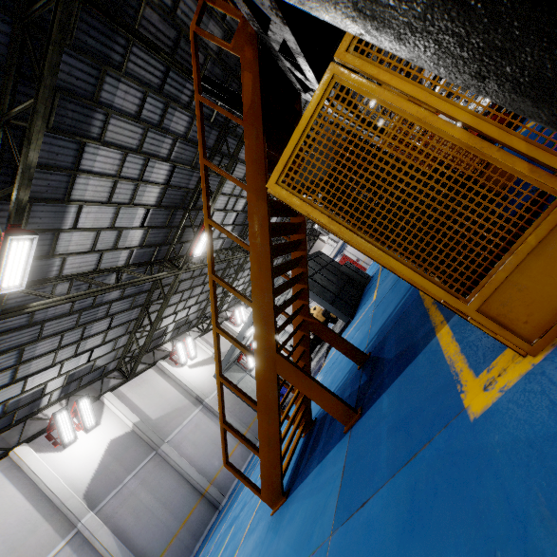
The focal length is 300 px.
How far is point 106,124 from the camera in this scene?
27.6 feet

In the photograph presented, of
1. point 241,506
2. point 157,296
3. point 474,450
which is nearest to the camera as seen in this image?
point 474,450

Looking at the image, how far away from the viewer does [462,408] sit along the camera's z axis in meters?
2.39

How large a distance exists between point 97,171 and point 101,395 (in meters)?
11.9

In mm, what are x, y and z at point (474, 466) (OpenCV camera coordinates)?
(1220, 1169, 1897)

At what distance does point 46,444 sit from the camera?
12683 millimetres

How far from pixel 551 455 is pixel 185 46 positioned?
1168 centimetres

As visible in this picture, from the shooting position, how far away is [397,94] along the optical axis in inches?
80.5

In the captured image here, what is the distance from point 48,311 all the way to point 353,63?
41.2 ft

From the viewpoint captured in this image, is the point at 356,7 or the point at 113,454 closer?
the point at 356,7

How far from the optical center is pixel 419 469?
238cm

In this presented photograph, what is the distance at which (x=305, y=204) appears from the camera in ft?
7.78

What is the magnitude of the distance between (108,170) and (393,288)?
9597mm

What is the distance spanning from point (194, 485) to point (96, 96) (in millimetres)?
15777

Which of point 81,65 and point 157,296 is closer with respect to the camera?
point 81,65

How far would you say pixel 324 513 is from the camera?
137 inches

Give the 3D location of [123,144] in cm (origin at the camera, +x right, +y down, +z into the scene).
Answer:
(-477, -411, 931)

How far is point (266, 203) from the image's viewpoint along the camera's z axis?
4.47m

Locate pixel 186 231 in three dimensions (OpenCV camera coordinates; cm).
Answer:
(-463, -238, 1521)

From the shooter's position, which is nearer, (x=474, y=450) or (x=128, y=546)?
(x=474, y=450)

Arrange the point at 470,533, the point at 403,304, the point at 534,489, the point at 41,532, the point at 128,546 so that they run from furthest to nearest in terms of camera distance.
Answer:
the point at 128,546
the point at 41,532
the point at 403,304
the point at 470,533
the point at 534,489

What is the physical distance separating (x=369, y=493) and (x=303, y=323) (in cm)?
403

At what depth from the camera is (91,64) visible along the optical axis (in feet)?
23.9
